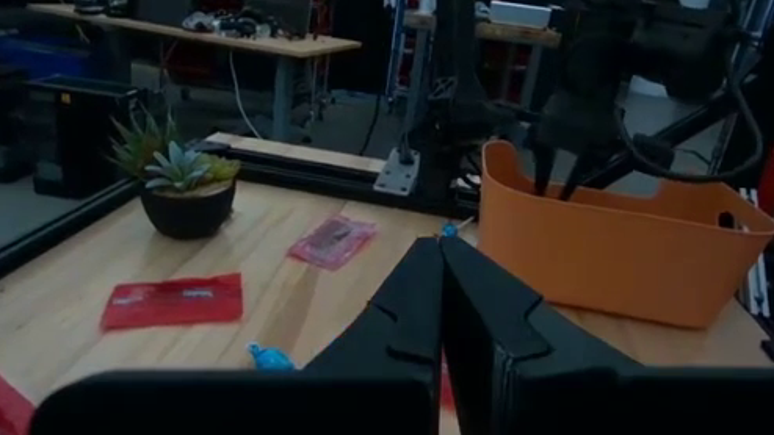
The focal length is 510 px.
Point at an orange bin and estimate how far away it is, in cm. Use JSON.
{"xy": [618, 255], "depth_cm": 47.0}
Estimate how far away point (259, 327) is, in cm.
43.0
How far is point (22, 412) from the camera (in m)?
0.32
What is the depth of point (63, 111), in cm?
217.3
